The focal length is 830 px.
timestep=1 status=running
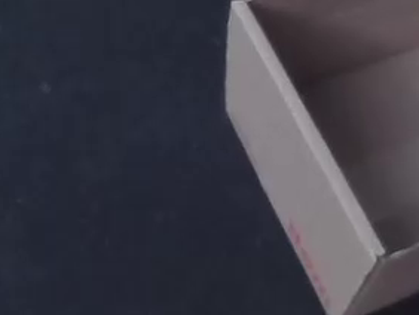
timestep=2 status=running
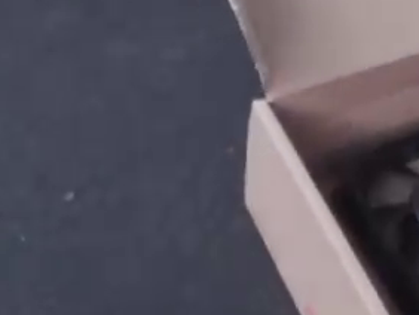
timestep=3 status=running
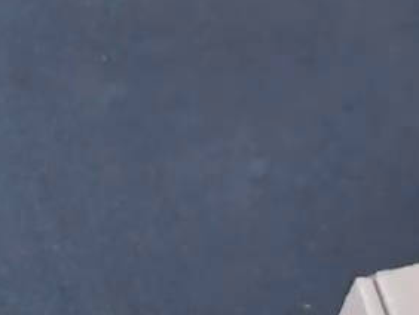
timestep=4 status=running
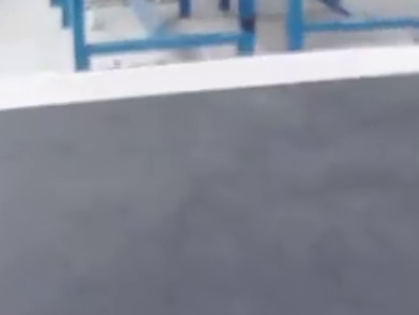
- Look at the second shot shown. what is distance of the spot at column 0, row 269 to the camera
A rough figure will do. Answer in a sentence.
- The z-distance from the camera to the spot at column 0, row 269 is 42 centimeters.
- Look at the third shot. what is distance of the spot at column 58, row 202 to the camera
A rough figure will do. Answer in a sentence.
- The estimated depth of the spot at column 58, row 202 from the camera is 39 centimeters.
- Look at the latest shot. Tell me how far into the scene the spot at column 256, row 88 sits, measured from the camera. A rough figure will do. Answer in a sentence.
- The spot at column 256, row 88 has a depth from the camera of 97 centimeters.
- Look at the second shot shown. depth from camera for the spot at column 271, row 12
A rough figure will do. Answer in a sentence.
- The depth at the spot at column 271, row 12 is 37 centimeters.
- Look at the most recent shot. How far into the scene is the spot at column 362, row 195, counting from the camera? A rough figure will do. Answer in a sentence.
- The distance from the camera to the spot at column 362, row 195 is 70 centimeters.
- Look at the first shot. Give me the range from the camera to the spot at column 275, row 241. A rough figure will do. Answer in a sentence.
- The distance between the lens and the spot at column 275, row 241 is 38 centimeters.
